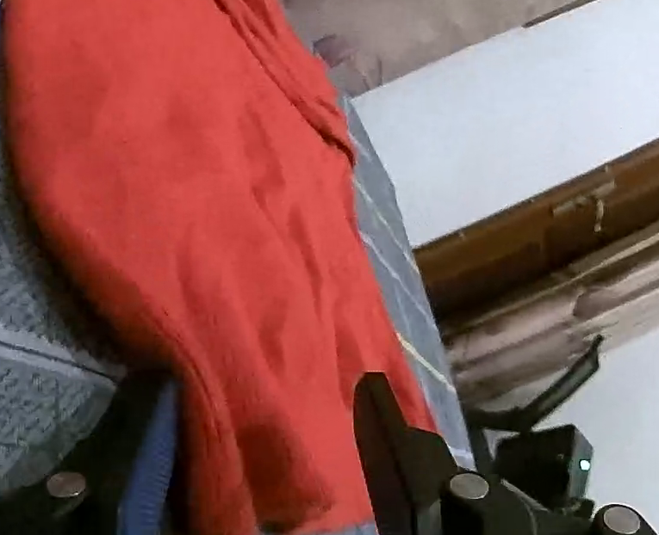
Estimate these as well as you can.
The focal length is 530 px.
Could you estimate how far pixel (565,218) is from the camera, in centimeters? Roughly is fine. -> 126
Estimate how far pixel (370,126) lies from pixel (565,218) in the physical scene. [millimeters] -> 675
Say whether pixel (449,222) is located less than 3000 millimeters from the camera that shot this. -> Yes
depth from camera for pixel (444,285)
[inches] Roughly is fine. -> 56
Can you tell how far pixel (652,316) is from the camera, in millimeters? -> 1612
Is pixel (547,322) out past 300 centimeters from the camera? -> No
